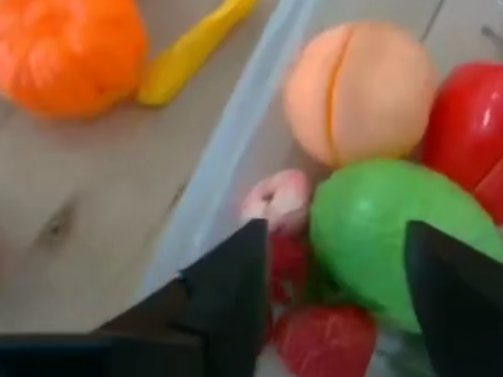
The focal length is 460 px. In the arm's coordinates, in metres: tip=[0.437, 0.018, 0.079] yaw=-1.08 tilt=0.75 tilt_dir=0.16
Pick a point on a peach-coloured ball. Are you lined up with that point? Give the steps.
Peach-coloured ball: pixel (363, 74)
Going straight down, the gripper lands at: (292, 261)
Error right in the image: about 0.016 m
Error up in the image: about 0.055 m
Image right, in the arm's axes = (cos(yaw), sin(yaw)) = (cos(-1.08), sin(-1.08)) = (0.471, -0.882)
Image up, in the arm's axes = (-sin(yaw), cos(yaw)) = (0.882, 0.471)
Move = error right * image right + error up * image up = 0.016 * (0.471, -0.882) + 0.055 * (0.882, 0.471) = (0.056, 0.012) m
Goal = tip + move = (0.437, 0.018) + (0.056, 0.012) = (0.493, 0.030) m
Length of the move = sqrt(0.056^2 + 0.012^2) = 0.057 m
Lined up (within 0.02 m)? 0.057 >= 0.02, so no
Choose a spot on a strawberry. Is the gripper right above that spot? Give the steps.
Strawberry: pixel (325, 337)
Going straight down, the gripper lands at: (292, 261)
Error right in the image: about 0.007 m
Error up in the image: about -0.022 m
Image right, in the arm's axes = (cos(yaw), sin(yaw)) = (cos(-1.08), sin(-1.08)) = (0.471, -0.882)
Image up, in the arm's axes = (-sin(yaw), cos(yaw)) = (0.882, 0.471)
Move = error right * image right + error up * image up = 0.007 * (0.471, -0.882) + (-0.022) * (0.882, 0.471) = (-0.016, -0.017) m
Goal = tip + move = (0.437, 0.018) + (-0.016, -0.017) = (0.421, 0.001) m
Length of the move = sqrt((-0.016)^2 + (-0.017)^2) = 0.023 m
Lined up (within 0.02 m)? 0.023 >= 0.02, so no
